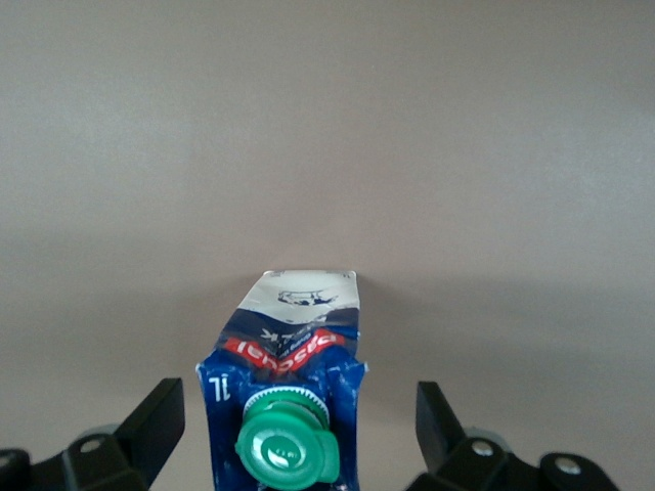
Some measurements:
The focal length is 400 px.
> How long is a straight line from the fingertips to the green cap? Tell me briefly.
33 millimeters, roughly.
